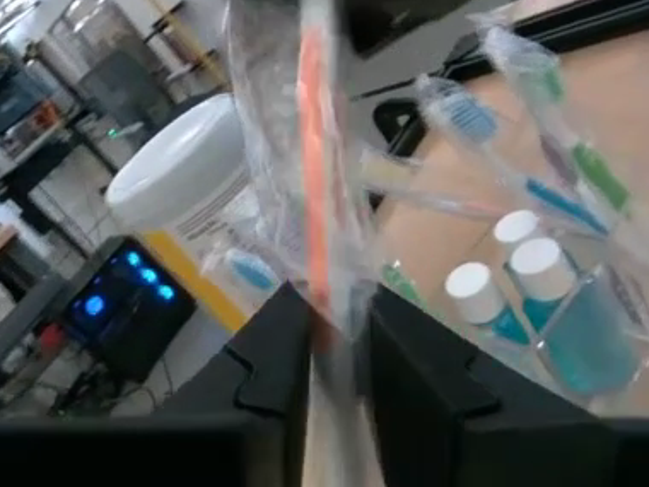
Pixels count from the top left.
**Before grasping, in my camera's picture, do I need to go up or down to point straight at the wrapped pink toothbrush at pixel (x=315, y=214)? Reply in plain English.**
Up, in the camera frame.

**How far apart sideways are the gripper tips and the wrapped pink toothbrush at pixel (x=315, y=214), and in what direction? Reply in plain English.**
Roughly 0.4cm to the left.

